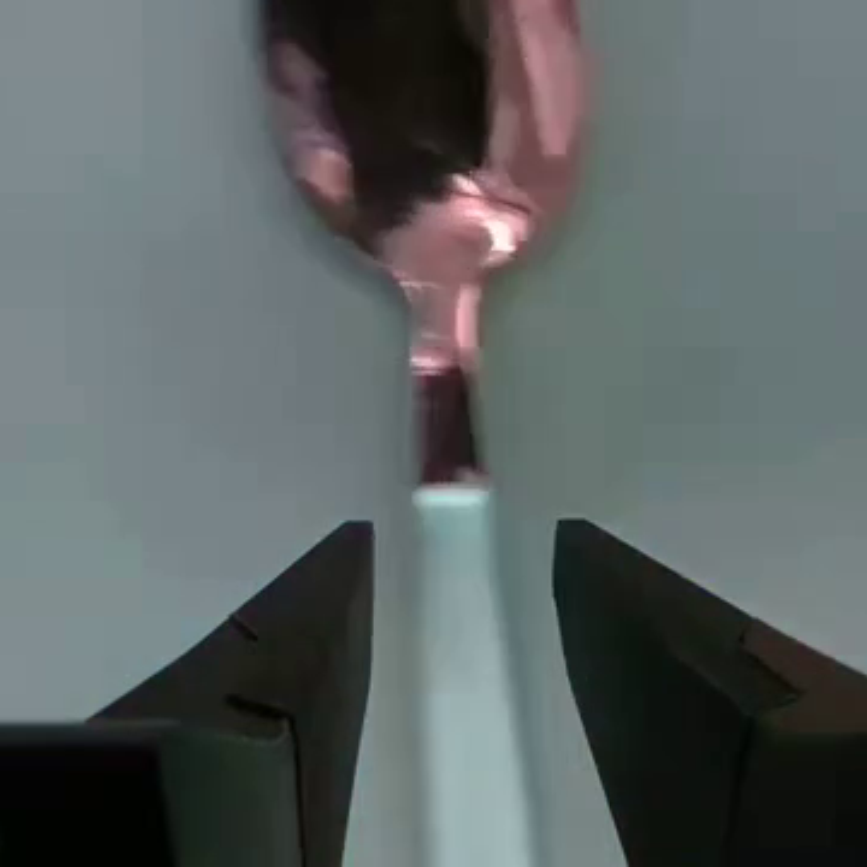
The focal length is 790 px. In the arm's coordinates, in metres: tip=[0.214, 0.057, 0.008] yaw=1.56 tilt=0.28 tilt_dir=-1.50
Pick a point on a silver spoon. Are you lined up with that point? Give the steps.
Silver spoon: at (425, 121)
Where the gripper would land: (496, 533)
Offset right in the image ~ -0.012 m
Offset up in the image ~ 0.058 m
Image right, in the arm's axes = (cos(yaw), sin(yaw)) = (cos(1.56), sin(1.56)) = (0.011, 1.000)
Image up, in the arm's axes = (-sin(yaw), cos(yaw)) = (-1.000, 0.011)
Move = offset right * image right + offset up * image up = -0.012 * (0.011, 1.000) + 0.058 * (-1.000, 0.011) = (-0.058, -0.011) m
Goal = tip + move = (0.214, 0.057) + (-0.058, -0.011) = (0.156, 0.046) m
Length of the move = sqrt((-0.058)**2 + (-0.011)**2) = 0.059 m
Lined up (within 0.02 m)? 0.059 >= 0.02, so no
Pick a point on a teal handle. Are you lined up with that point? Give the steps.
Teal handle: at (461, 629)
Where the gripper would land: (496, 533)
Offset right in the image ~ -0.005 m
Offset up in the image ~ -0.018 m
Image right, in the arm's axes = (cos(yaw), sin(yaw)) = (cos(1.56), sin(1.56)) = (0.011, 1.000)
Image up, in the arm's axes = (-sin(yaw), cos(yaw)) = (-1.000, 0.011)
Move = offset right * image right + offset up * image up = -0.005 * (0.011, 1.000) + (-0.018) * (-1.000, 0.011) = (0.018, -0.005) m
Goal = tip + move = (0.214, 0.057) + (0.018, -0.005) = (0.232, 0.052) m
Length of the move = sqrt(0.018**2 + (-0.005)**2) = 0.019 m
Lined up (within 0.02 m)? 0.019 < 0.02, so yes
